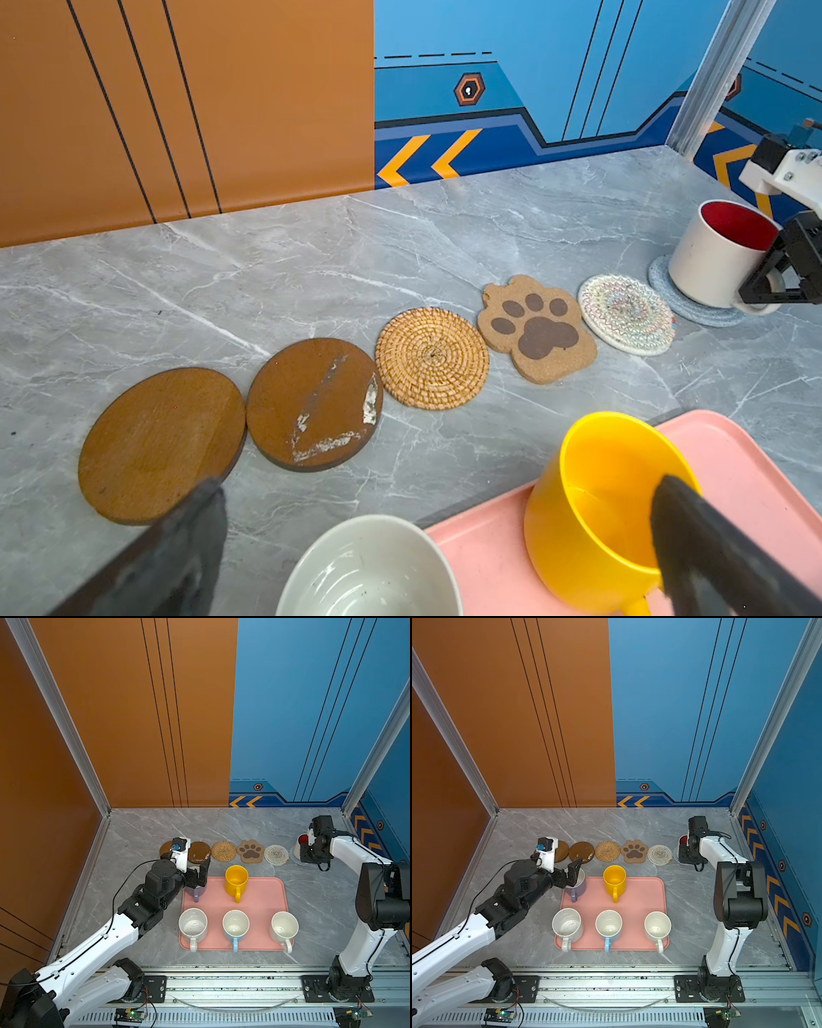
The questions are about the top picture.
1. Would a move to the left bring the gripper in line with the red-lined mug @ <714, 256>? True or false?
false
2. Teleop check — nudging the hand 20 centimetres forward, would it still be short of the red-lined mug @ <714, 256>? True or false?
true
